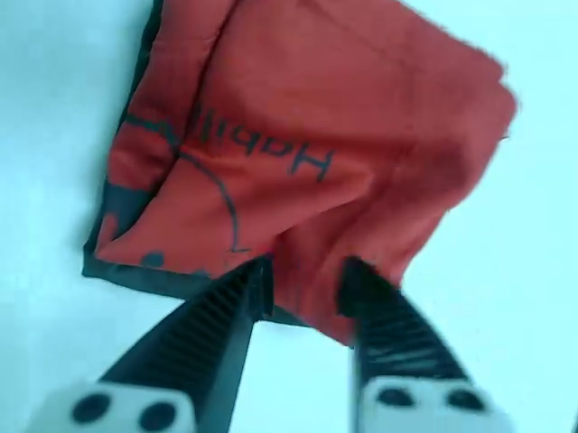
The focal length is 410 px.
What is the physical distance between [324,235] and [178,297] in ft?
0.273

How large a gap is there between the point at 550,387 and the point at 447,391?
1.023ft

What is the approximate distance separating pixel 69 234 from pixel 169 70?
9.7cm

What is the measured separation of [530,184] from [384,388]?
245mm

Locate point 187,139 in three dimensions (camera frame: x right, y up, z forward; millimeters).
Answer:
(-54, 38, 198)

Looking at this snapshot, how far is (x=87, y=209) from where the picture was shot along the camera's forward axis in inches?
8.19

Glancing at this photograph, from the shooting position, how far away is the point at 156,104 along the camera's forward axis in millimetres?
194

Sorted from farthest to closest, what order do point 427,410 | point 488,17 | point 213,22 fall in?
1. point 488,17
2. point 213,22
3. point 427,410

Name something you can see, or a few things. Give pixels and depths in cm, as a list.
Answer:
- red shirt (307,116): 20.6 cm

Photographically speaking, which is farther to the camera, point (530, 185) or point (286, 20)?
point (530, 185)

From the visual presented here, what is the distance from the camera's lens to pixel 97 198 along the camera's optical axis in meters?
0.208

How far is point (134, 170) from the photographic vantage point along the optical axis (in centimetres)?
19.6

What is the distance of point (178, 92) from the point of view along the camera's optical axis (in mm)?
195

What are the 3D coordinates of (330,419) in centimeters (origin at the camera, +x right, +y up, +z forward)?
(2.2, -13.5, 27.2)

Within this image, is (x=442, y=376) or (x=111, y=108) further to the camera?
(x=111, y=108)

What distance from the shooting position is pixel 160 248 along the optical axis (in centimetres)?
19.8

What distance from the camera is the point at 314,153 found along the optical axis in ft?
0.689

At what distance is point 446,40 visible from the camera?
22.3cm
